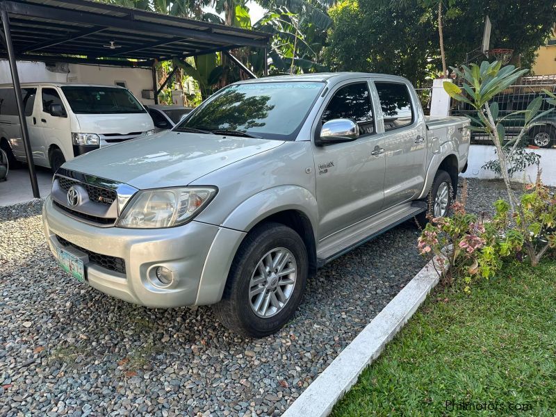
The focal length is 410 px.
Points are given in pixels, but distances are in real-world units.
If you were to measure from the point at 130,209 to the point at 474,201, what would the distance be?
596cm

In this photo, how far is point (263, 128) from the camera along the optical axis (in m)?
3.46

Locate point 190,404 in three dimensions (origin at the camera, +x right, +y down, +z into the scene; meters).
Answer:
(-0.52, 1.16, 2.45)

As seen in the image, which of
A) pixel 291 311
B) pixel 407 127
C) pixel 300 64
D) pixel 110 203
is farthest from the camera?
pixel 300 64

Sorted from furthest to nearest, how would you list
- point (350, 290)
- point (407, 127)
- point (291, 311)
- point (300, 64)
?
point (300, 64) → point (407, 127) → point (350, 290) → point (291, 311)

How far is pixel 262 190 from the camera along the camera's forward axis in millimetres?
2805

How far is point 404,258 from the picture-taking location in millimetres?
4504

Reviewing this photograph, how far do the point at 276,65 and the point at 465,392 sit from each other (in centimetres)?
1355

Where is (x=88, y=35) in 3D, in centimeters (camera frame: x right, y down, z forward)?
(-388, -355, 848)

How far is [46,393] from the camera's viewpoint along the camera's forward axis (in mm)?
2527

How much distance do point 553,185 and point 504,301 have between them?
603cm

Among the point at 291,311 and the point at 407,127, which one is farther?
the point at 407,127

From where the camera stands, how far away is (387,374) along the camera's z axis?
2578mm

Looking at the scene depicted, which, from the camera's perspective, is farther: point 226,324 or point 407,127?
point 407,127

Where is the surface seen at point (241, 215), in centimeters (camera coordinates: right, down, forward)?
(-23, 5, 263)

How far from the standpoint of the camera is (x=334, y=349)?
295cm

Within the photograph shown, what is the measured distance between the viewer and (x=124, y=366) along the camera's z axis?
9.07 ft

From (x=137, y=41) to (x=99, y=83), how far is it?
4.15m

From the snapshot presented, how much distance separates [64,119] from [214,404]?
6.68 metres

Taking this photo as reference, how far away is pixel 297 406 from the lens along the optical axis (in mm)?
2287

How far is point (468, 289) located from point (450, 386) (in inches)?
46.9

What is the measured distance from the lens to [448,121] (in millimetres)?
5668

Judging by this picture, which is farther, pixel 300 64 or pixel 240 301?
pixel 300 64
